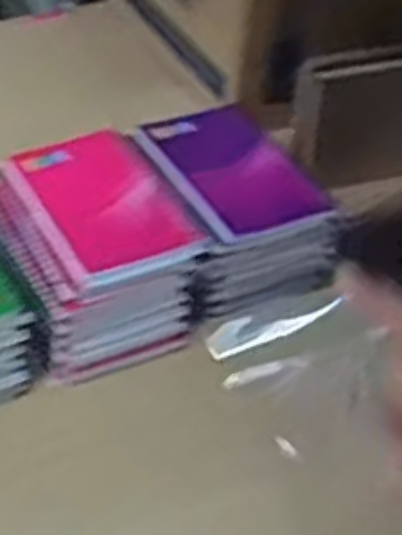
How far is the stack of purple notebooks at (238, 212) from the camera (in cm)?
69.7
